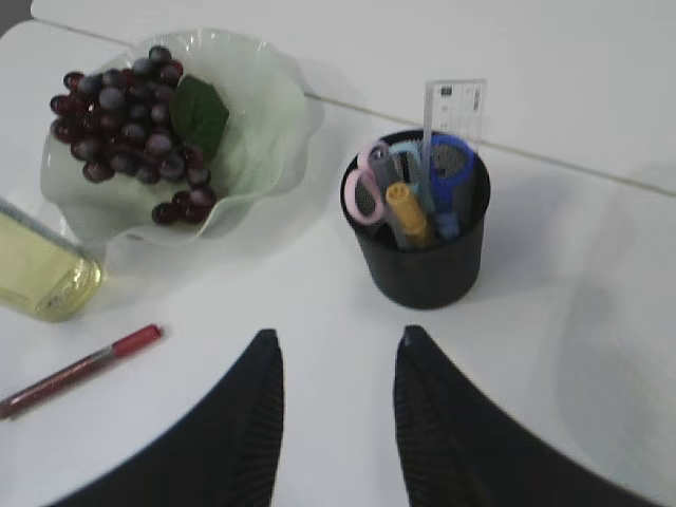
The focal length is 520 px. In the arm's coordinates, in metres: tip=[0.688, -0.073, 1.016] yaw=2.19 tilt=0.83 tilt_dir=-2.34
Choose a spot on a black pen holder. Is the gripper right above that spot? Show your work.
Black pen holder: pixel (423, 254)
Going straight down, the gripper lands at: (401, 404)
Error right in the image ≈ 0.021 m
Error up in the image ≈ 0.069 m
Image right, in the arm's axes = (cos(yaw), sin(yaw)) = (cos(2.19), sin(2.19)) = (-0.580, 0.814)
Image up, in the arm's axes = (-sin(yaw), cos(yaw)) = (-0.814, -0.580)
Move = error right × image right + error up × image up = 0.021 × (-0.580, 0.814) + 0.069 × (-0.814, -0.580) = (-0.068, -0.023) m
Goal = tip + move = (0.688, -0.073) + (-0.068, -0.023) = (0.620, -0.096) m
Length of the move = √((-0.068)² + (-0.023)²) = 0.072 m
Lined up (within 0.02 m)? 0.072 ≥ 0.02, so no
